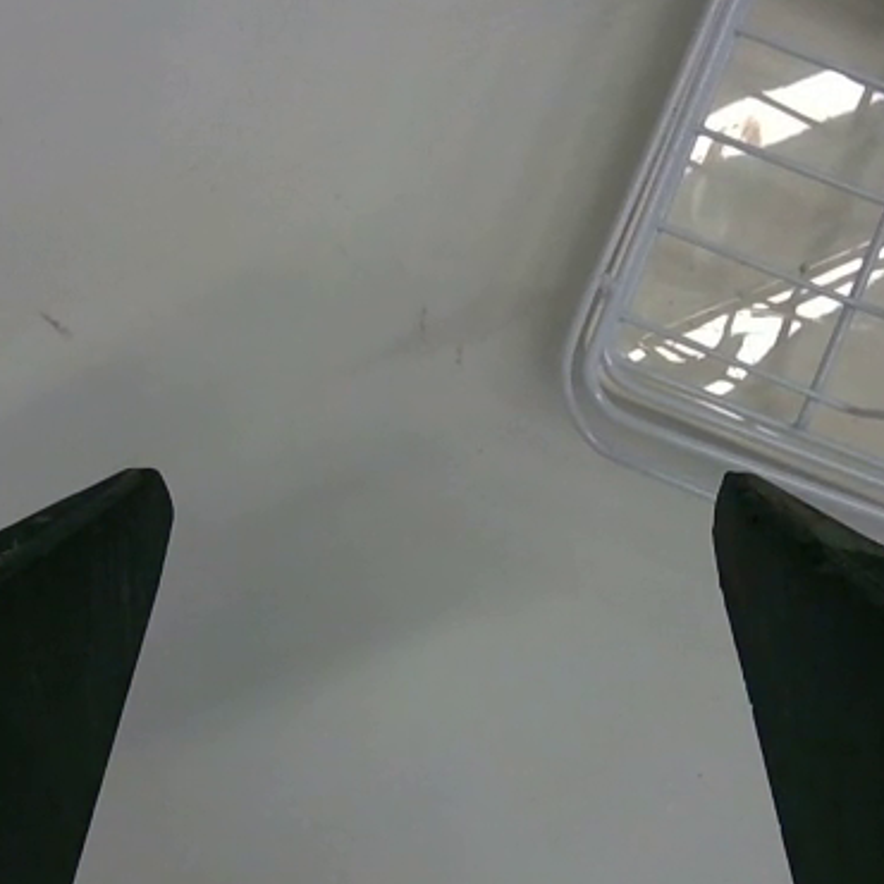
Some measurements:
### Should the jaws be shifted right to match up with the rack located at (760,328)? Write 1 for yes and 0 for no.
1

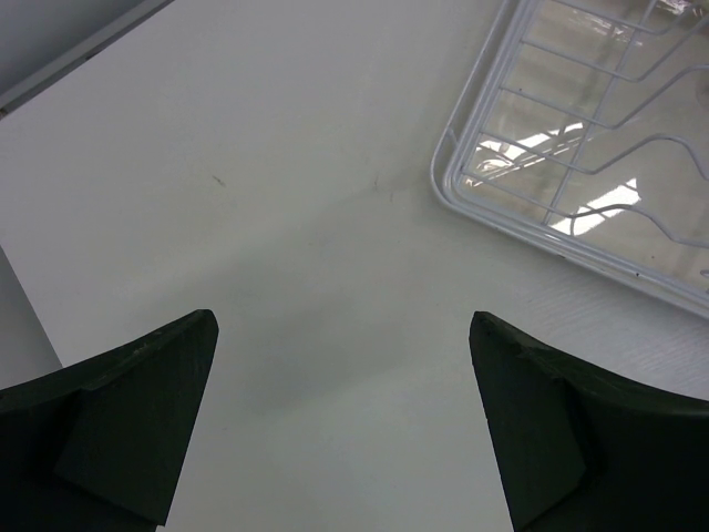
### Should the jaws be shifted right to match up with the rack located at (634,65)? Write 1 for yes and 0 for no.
1

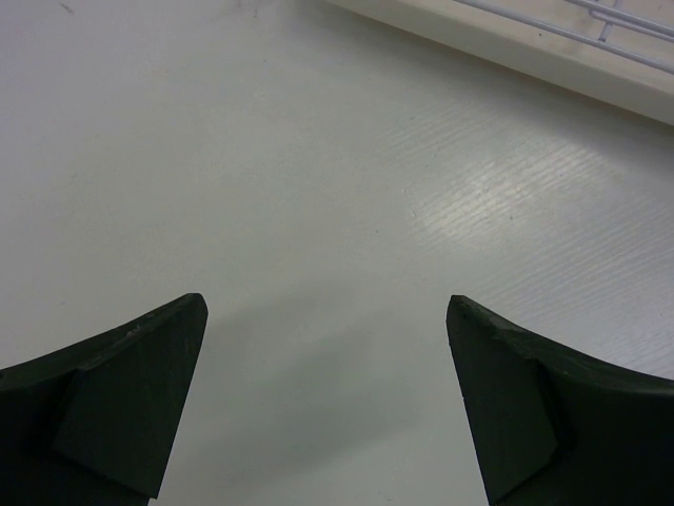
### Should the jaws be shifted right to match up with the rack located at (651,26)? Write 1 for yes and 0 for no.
1

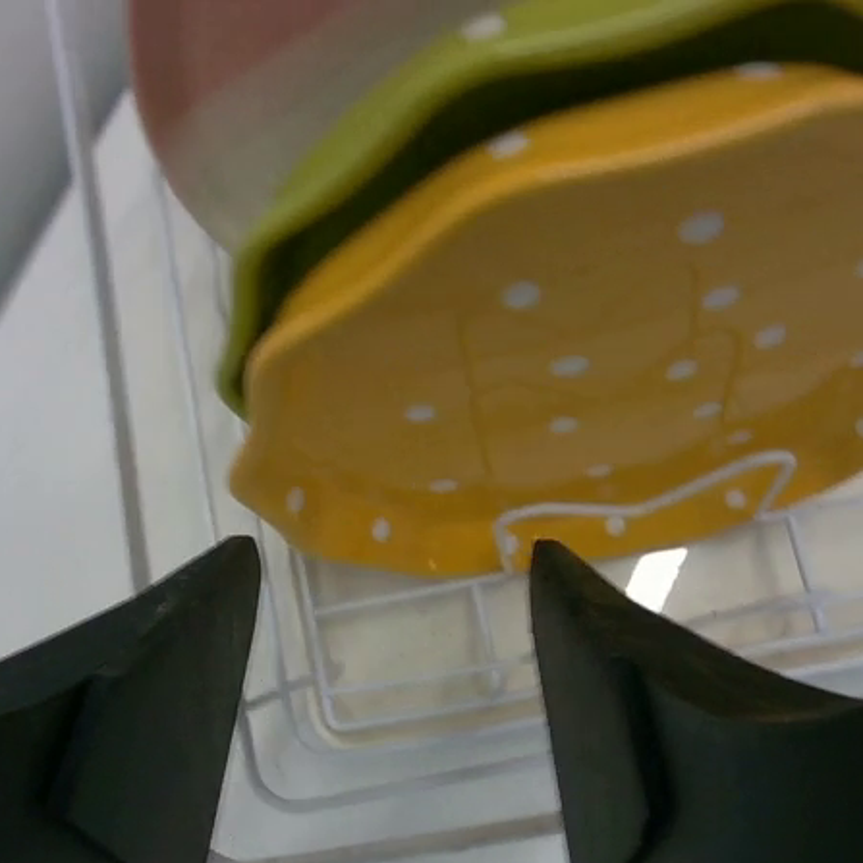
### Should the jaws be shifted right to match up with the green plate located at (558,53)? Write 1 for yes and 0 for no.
1

